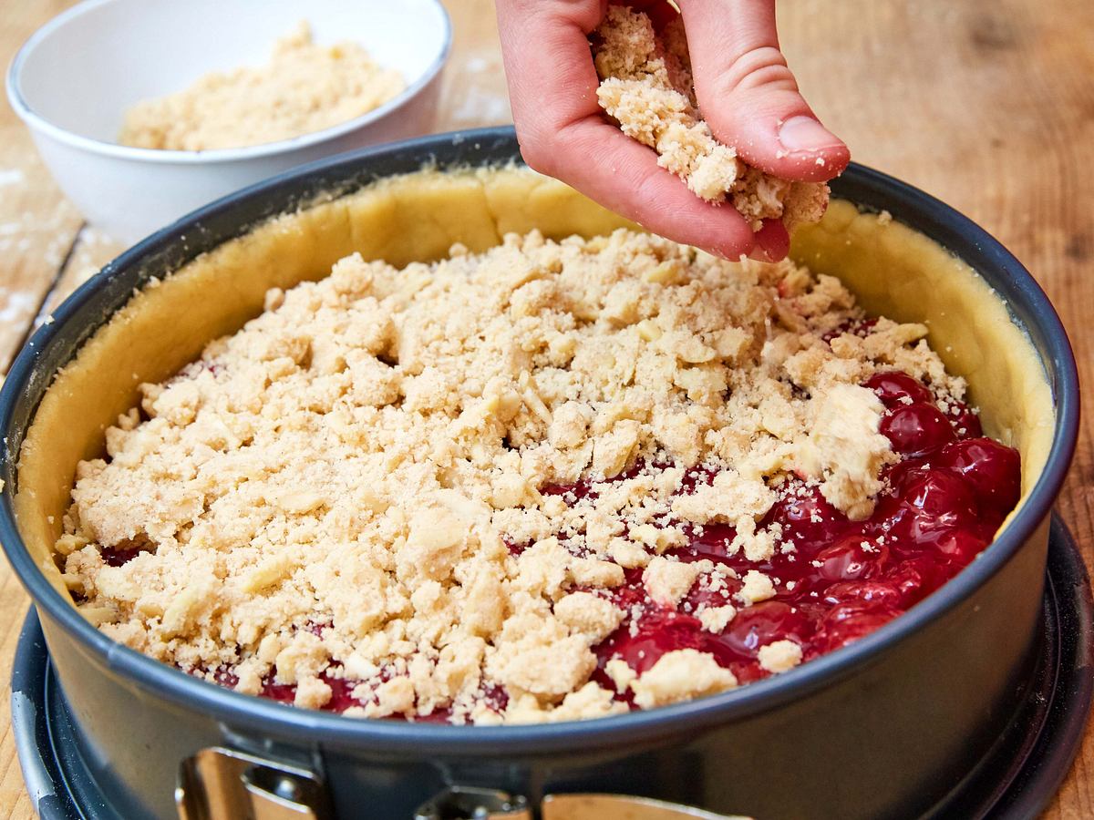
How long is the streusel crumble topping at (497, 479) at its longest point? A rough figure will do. ~9 inches
